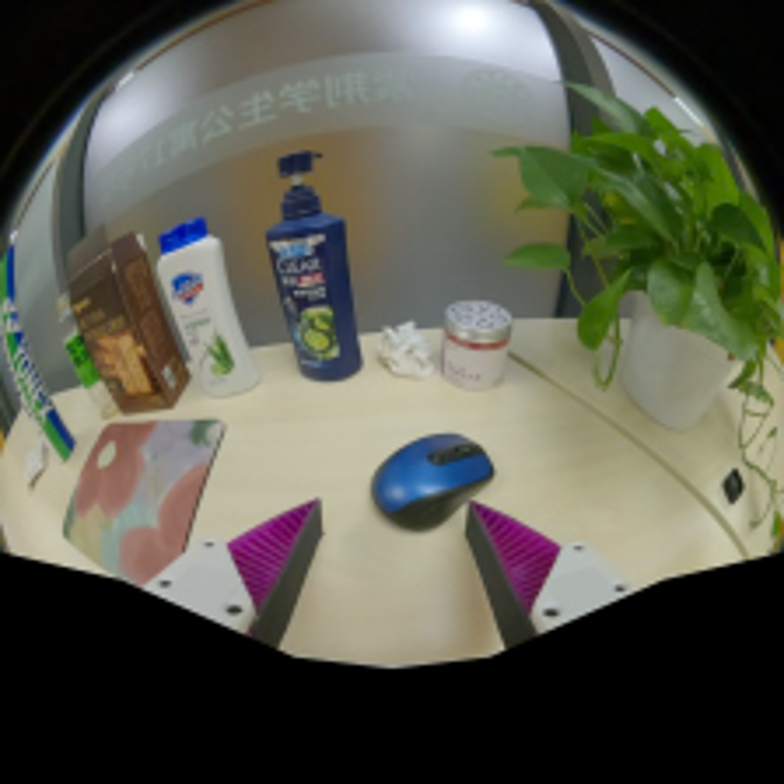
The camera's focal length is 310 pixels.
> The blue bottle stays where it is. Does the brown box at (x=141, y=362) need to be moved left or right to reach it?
right
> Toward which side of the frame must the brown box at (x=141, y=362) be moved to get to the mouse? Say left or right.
right
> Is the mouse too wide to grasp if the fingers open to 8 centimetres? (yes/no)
No.
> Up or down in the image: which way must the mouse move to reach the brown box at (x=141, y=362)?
up
